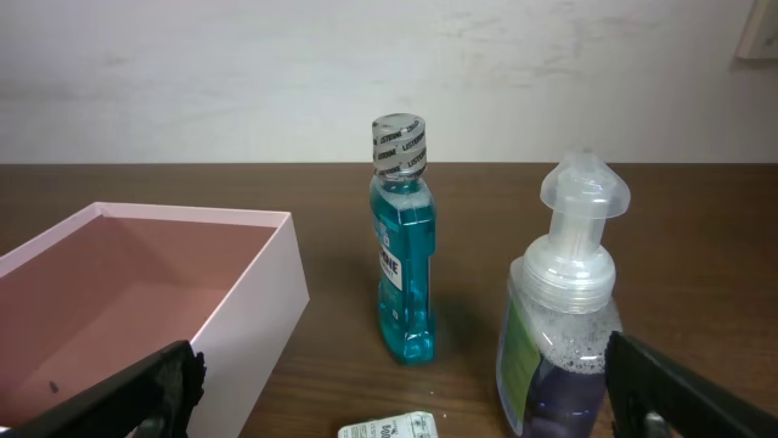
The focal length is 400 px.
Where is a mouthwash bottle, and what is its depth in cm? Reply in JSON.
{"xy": [401, 196], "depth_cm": 23.1}
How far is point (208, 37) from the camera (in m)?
0.573
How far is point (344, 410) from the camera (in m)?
0.265
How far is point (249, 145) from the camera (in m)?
0.657
